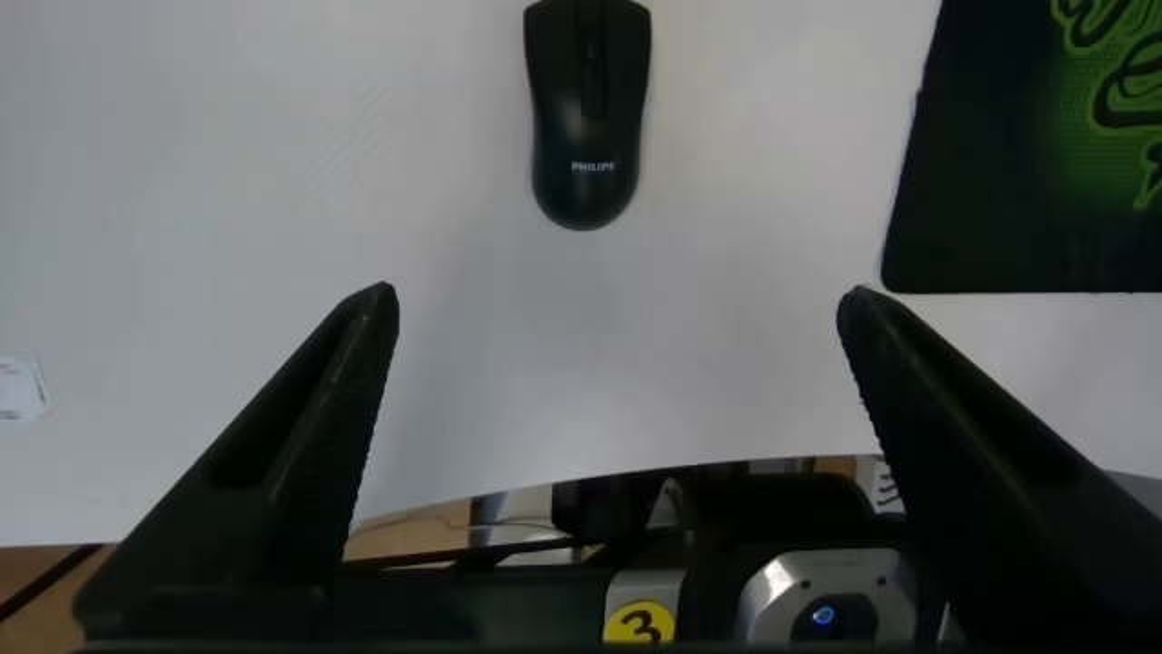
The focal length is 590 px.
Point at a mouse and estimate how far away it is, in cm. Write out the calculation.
Position in the image: (587, 35)
Endpoints: (534, 115), (641, 115)
Apparent span = 641 - 534 = 107 px
Physical span: about 5.0 cm
Distance from the camera = focal length * physical span / apparent span = 590 * 5.0 / 107 = 27.6 cm
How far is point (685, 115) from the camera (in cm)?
30.4
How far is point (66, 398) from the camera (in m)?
0.319
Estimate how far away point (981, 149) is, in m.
0.329
